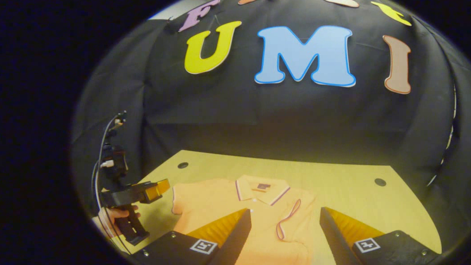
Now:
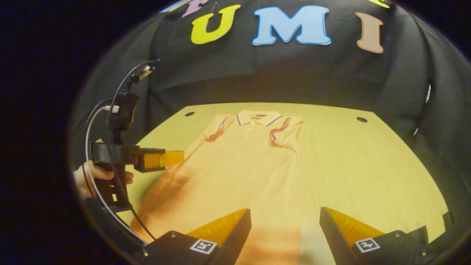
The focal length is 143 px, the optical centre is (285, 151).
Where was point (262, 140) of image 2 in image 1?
[267, 229]
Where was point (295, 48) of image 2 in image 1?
[309, 91]
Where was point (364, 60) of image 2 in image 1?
[389, 105]
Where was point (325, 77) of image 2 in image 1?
[344, 131]
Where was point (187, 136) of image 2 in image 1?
[178, 205]
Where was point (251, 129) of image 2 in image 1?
[253, 210]
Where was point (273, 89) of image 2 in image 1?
[280, 144]
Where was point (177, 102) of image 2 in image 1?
[172, 141]
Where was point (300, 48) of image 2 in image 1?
[316, 91]
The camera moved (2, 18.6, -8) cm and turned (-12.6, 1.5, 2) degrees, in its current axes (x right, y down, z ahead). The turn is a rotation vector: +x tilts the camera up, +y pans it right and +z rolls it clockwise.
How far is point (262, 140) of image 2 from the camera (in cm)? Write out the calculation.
Match in image 1: (267, 229)
Lens distortion: too large to triangulate
Depth ≈ 41.2 cm
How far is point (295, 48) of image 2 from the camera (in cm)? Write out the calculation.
Match in image 1: (309, 91)
Lens distortion: too large to triangulate
Depth ≈ 47.0 cm
